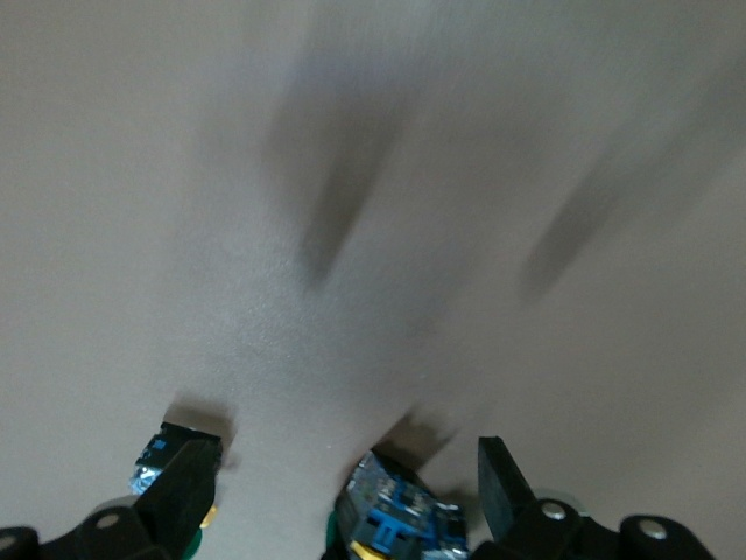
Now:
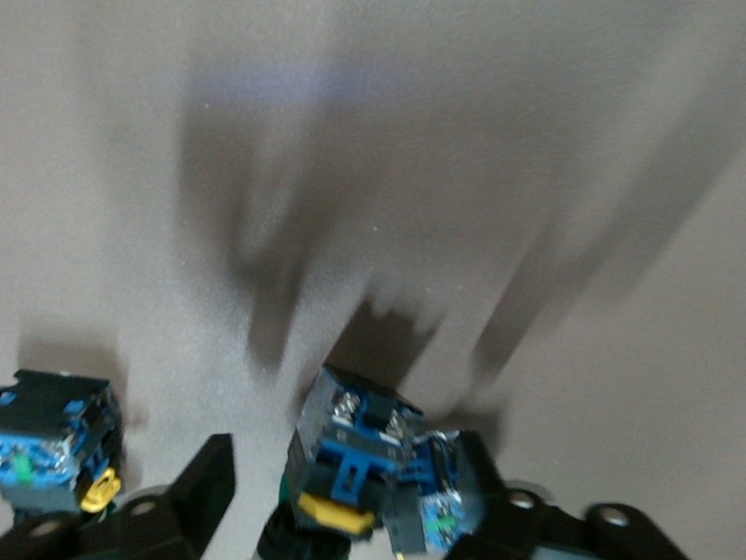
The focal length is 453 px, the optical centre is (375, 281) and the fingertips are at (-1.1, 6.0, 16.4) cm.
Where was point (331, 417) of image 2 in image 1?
[379, 494]
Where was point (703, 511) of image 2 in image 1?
out of view
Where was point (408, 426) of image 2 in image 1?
[425, 504]
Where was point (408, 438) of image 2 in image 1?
[424, 511]
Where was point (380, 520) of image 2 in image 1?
out of view
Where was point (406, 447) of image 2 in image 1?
[422, 518]
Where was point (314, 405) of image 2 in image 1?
[364, 480]
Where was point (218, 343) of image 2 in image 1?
[300, 425]
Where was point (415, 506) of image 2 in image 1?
[419, 556]
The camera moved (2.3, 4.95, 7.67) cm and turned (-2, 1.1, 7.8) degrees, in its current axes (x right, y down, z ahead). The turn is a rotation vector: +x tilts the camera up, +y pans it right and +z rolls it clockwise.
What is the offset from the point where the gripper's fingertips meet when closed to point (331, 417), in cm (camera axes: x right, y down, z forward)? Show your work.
Match in image 1: (379, 494)
Lens distortion: small
Without the rotation = (379, 494) rotated by (2, -1.1, -7.8) degrees = (398, 473)
Parallax in x = 398 − 331 = 67 px
Pixels from centre = 398 − 375 = 23 px
Depth = (focal length × move right − pixels from centre × move ahead) ÷ parallax = (453 × 2.3 − 23 × 7.67) ÷ 67 = (1041.9 − 176.41) ÷ 67 = 865.49 ÷ 67 = 12.9 cm
Right of the camera = (x − centre x) × depth ÷ focal length = (331 − 375) × 12.9 ÷ 453 = -1.3 cm
Down from the camera = (y − centre y) × depth ÷ focal length = (417 − 281) × 12.9 ÷ 453 = 3.9 cm
Offset = (right, down, depth) − fingertips = (-1.3, 3.9, 12.9) − (-1.1, 6.0, 16.4) = (-0.2, -2.1, -3.5) cm
Between the fingers? no
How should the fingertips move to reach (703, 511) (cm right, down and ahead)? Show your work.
Match in image 1: out of view, so can't triangulate
Depth ≈ 21.2 cm
Right of the camera ≈ 15.5 cm
Down from the camera ≈ 10.9 cm
Offset = (right, down, depth) − fingertips = (15.5, 10.9, 21.2) − (-1.1, 6.0, 16.4) = (16.6, 4.9, 4.8) cm
Between the fingers? no
